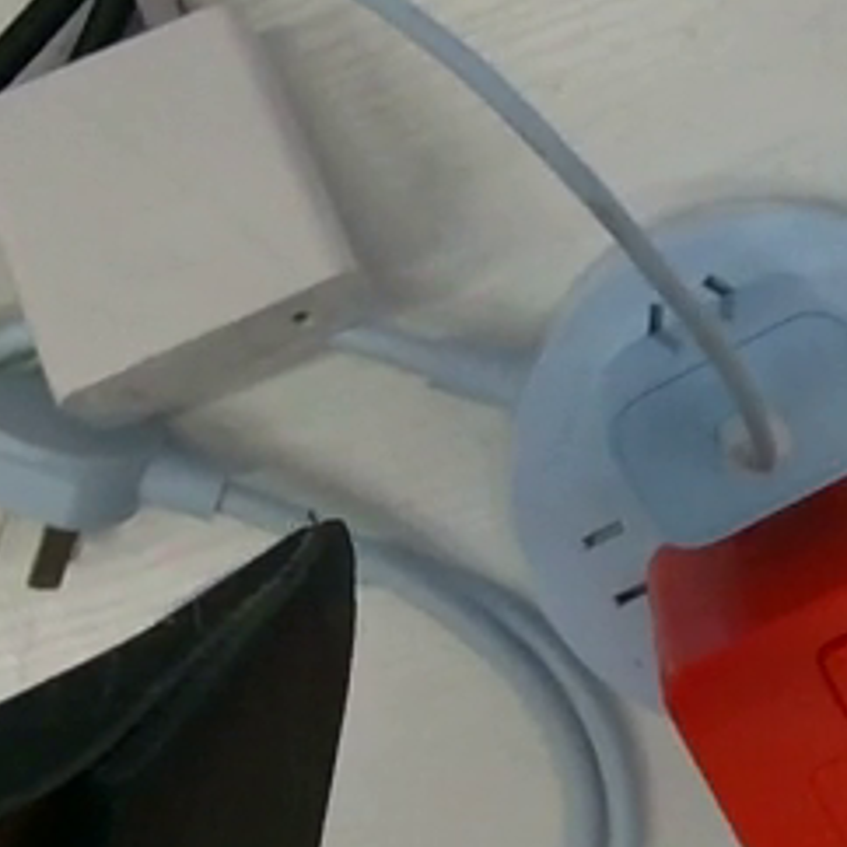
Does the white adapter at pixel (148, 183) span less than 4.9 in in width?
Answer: Yes.
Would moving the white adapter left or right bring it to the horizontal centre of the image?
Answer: right
